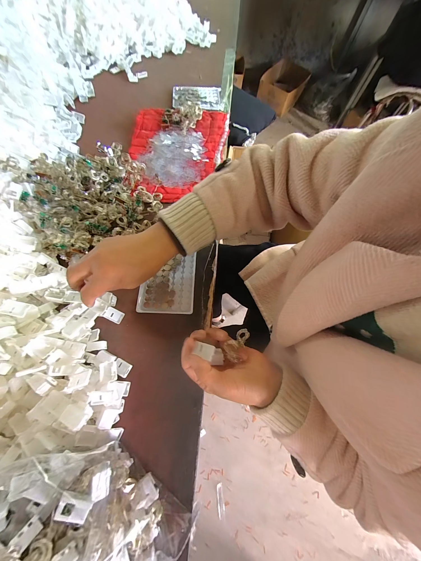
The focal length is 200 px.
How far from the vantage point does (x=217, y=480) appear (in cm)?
81.0

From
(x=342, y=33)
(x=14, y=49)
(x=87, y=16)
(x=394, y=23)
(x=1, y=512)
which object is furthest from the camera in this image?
(x=342, y=33)

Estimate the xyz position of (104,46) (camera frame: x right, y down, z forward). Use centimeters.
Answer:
(-31.5, -70.0, 59.6)

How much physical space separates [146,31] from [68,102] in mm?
375

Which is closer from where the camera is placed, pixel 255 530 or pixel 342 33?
pixel 255 530

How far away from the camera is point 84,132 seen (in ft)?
1.632

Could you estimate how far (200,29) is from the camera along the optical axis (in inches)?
27.13

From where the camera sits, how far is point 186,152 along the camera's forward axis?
0.467m

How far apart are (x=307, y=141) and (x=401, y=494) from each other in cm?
34.2

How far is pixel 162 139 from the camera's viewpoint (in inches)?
18.59

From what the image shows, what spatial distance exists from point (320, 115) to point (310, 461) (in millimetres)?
2261

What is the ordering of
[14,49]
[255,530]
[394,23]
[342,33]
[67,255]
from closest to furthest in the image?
1. [67,255]
2. [14,49]
3. [255,530]
4. [394,23]
5. [342,33]

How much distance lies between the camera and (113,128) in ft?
1.640

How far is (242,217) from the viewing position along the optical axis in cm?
28.2

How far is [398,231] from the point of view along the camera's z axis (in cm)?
17.7

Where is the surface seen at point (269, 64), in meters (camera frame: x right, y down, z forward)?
(0.550, -2.001, 1.853)

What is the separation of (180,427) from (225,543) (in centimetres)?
91.7

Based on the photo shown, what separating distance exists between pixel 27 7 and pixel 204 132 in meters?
0.588

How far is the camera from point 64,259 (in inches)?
13.79

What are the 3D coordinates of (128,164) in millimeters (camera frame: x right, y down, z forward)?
(-179, -253, 435)

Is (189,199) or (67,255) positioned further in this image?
(67,255)

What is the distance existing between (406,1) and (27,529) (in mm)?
2143

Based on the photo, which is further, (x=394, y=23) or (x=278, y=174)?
(x=394, y=23)
